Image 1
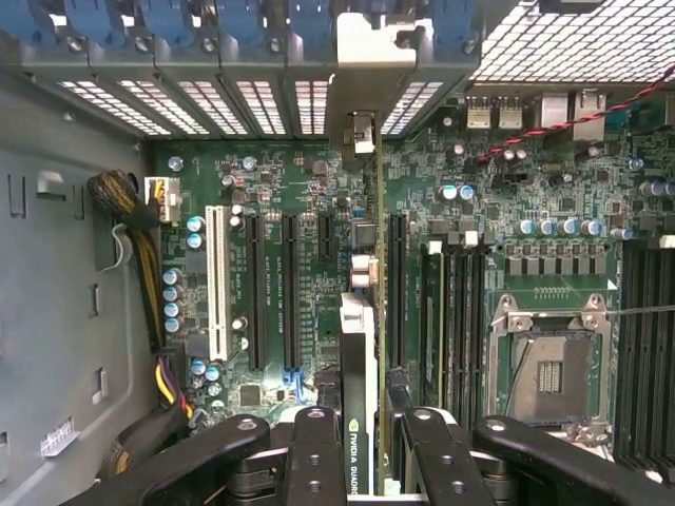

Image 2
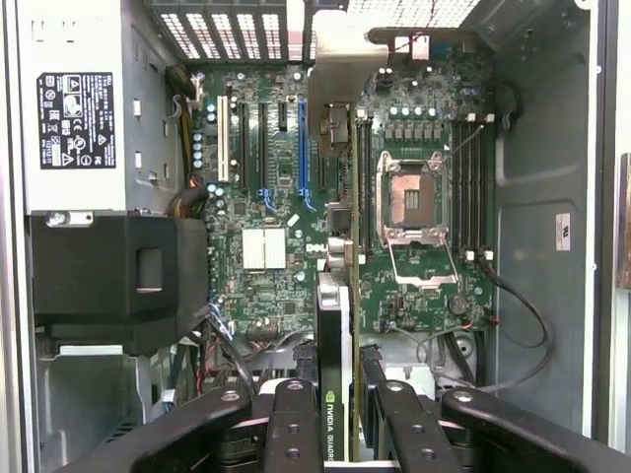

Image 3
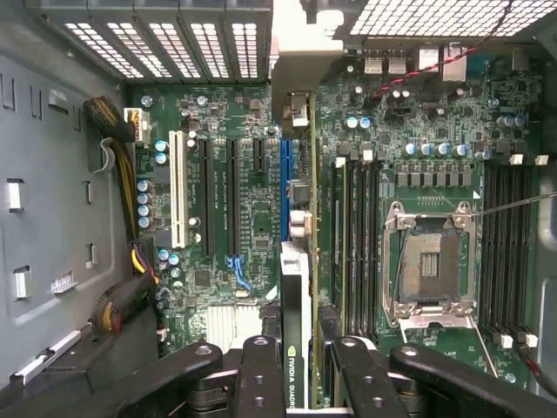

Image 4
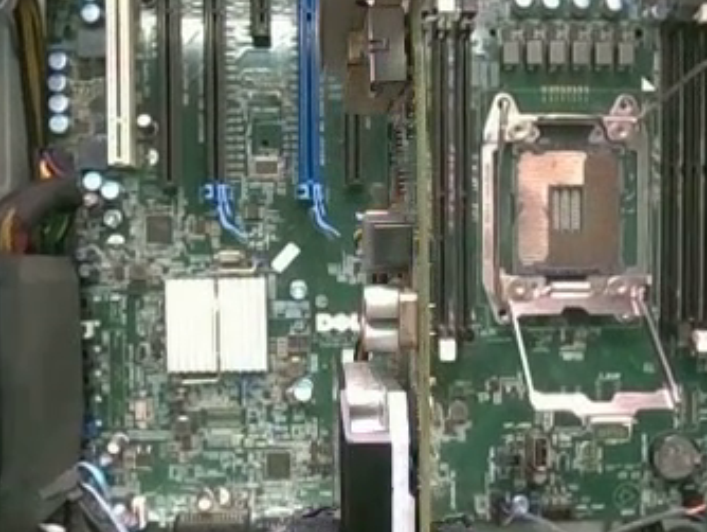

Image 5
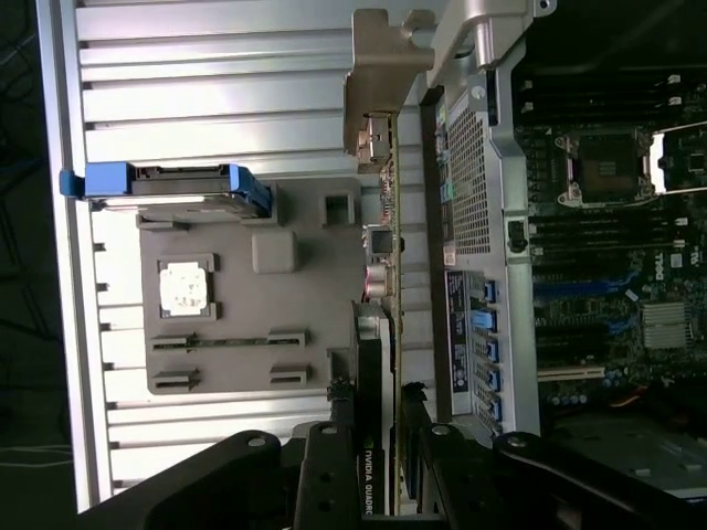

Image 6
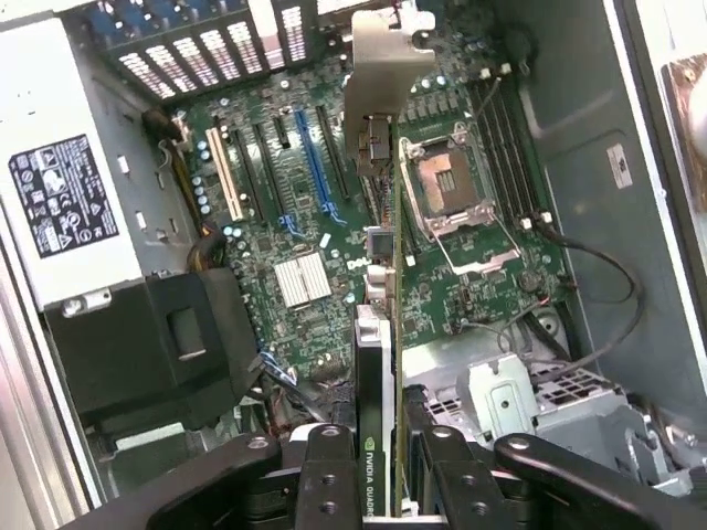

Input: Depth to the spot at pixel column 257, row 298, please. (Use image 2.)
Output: 41.0 cm
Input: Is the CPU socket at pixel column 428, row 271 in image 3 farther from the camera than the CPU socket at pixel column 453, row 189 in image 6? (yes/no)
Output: no
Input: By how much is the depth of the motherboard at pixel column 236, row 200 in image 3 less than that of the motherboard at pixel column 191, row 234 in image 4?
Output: 10.9 cm
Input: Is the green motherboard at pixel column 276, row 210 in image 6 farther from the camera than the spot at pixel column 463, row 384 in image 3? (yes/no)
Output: yes
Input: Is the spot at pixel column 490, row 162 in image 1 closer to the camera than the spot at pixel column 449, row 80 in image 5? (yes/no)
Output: yes
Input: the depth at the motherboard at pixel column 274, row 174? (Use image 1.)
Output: 23.7 cm
